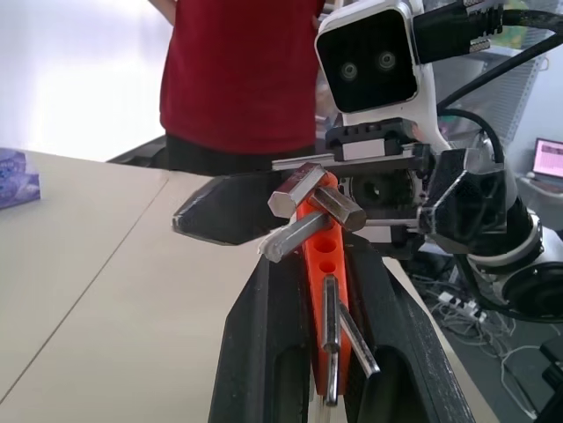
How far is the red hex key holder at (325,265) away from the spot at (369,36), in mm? 115 mm
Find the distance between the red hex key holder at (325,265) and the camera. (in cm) 7 cm
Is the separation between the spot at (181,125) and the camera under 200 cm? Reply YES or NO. YES
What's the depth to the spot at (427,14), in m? 0.14 m
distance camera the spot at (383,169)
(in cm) 14 cm
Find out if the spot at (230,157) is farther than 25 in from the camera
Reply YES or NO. YES
